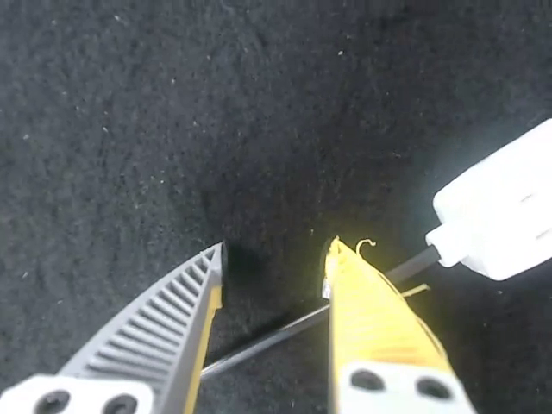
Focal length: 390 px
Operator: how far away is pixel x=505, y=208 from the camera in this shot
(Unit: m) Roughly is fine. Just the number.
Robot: 0.11
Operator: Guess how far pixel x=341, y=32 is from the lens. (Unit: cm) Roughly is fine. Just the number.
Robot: 12
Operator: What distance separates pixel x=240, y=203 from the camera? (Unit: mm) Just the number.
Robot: 123
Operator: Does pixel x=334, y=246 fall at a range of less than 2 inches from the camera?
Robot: no
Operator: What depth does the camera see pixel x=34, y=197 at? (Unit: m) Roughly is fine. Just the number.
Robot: 0.12
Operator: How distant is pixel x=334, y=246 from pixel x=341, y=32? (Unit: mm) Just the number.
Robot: 64
